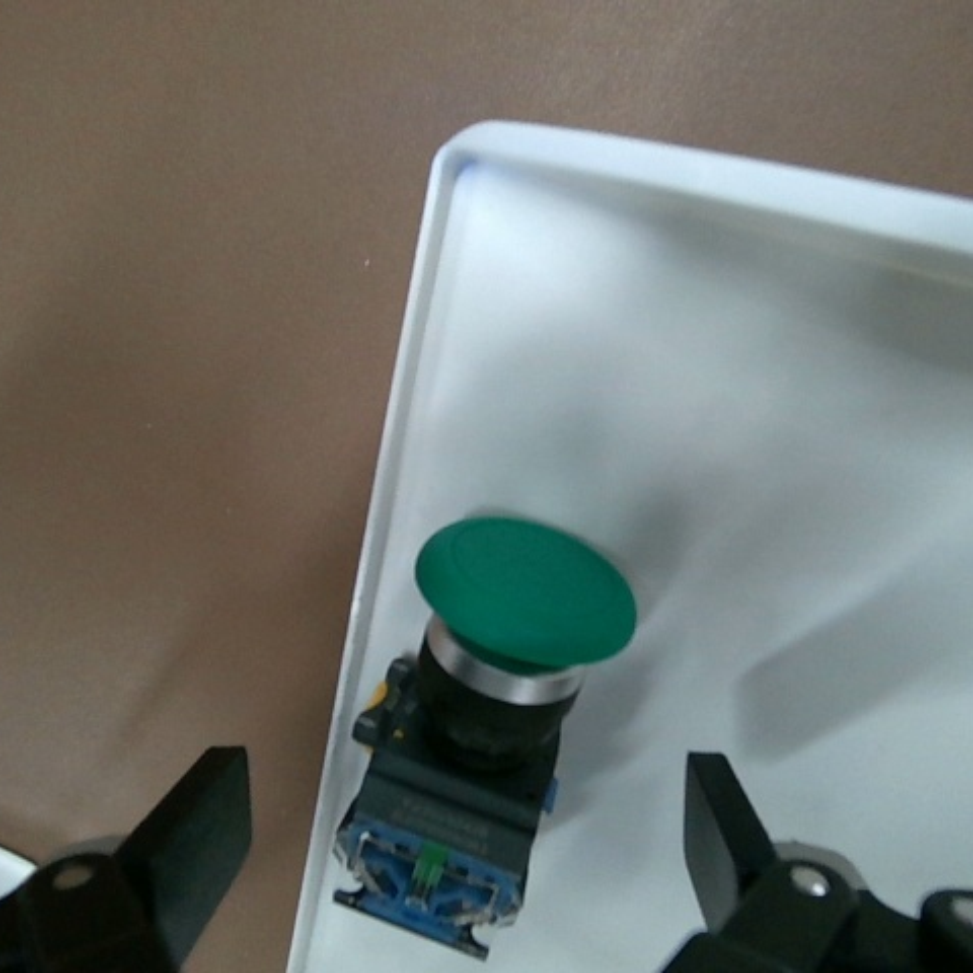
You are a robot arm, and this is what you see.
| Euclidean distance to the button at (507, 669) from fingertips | 25 mm |
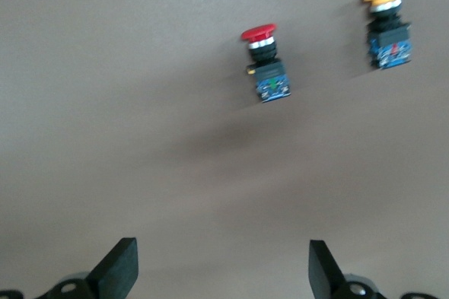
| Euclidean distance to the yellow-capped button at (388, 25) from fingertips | 285 mm |
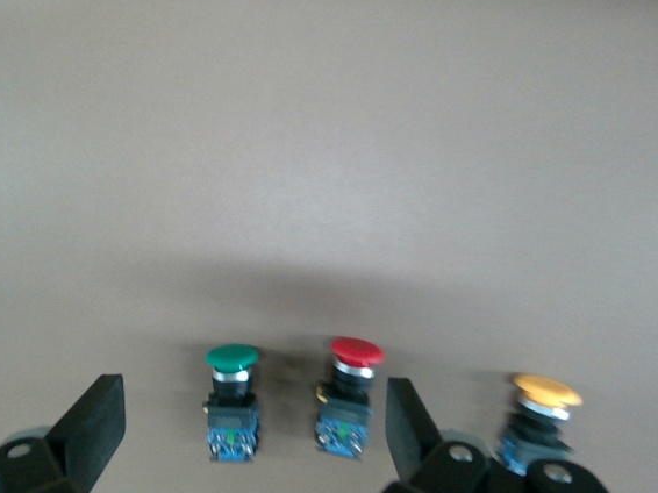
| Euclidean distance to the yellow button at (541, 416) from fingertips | 253 mm |
